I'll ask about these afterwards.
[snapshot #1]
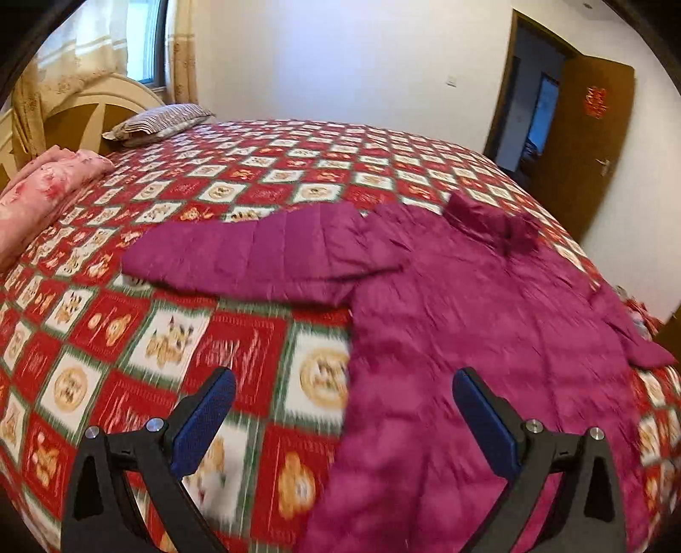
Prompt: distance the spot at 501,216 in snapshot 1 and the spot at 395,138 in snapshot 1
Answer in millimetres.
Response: 821

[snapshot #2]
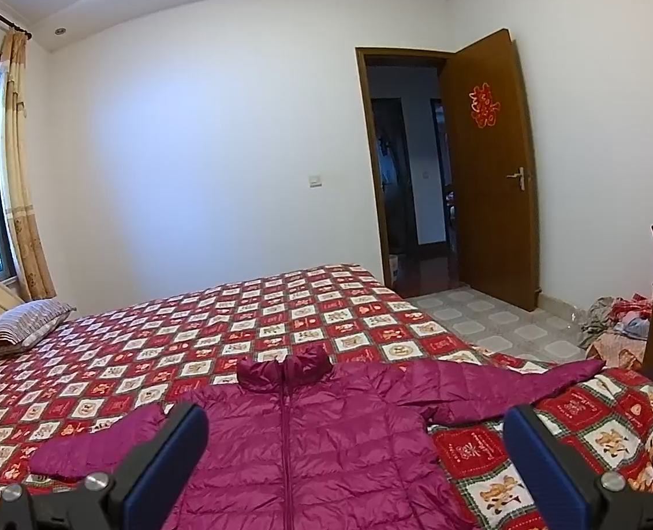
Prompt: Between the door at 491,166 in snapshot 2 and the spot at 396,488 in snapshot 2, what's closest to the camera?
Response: spot at 396,488 in snapshot 2

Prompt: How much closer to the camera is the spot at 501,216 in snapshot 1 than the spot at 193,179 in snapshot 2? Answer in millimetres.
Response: 1970

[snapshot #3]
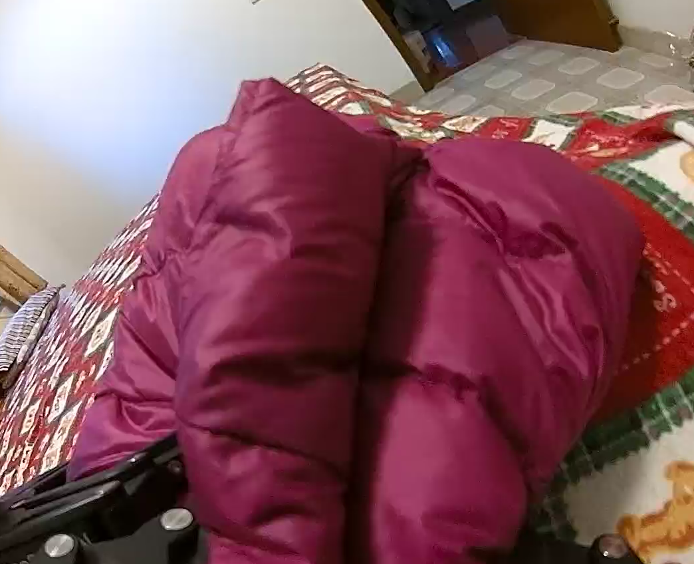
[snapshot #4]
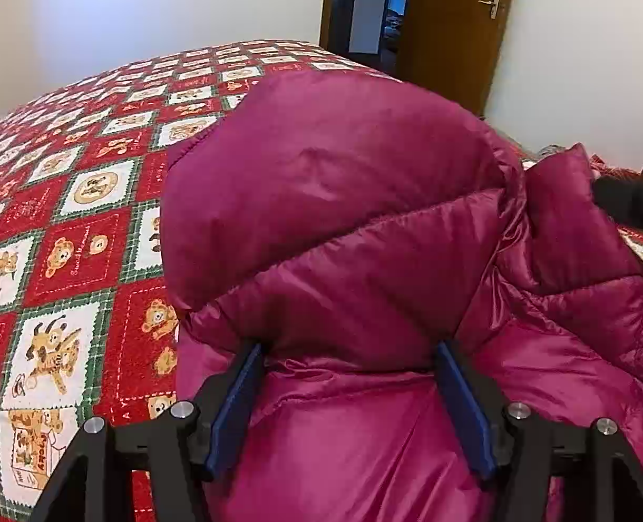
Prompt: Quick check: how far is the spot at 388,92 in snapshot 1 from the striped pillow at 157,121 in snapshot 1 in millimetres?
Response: 1665

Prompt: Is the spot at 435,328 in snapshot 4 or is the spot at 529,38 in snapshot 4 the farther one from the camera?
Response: spot at 529,38 in snapshot 4

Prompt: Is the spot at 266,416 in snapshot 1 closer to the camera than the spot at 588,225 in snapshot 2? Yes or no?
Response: Yes

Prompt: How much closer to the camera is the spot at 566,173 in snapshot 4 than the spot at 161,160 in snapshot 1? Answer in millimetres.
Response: 487

